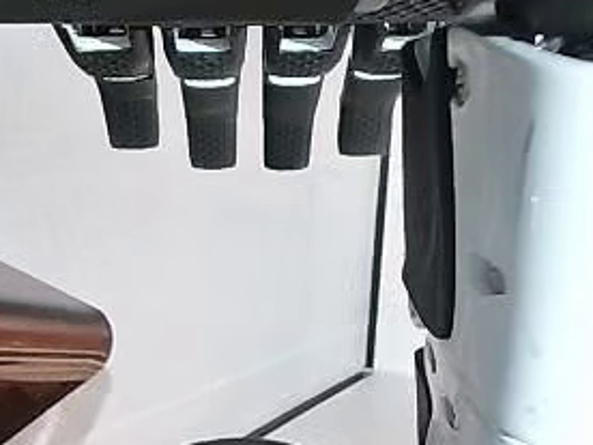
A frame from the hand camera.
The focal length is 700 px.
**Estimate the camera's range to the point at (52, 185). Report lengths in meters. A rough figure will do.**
Approximately 0.86 m.

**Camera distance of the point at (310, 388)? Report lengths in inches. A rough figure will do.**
The depth is 57 in.

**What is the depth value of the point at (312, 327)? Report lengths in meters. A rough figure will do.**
It's roughly 1.44 m from the lens.

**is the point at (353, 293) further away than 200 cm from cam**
No.

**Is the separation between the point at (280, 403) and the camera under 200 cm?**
Yes.

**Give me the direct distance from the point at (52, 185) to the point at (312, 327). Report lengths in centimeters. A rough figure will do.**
It comes to 73 cm.

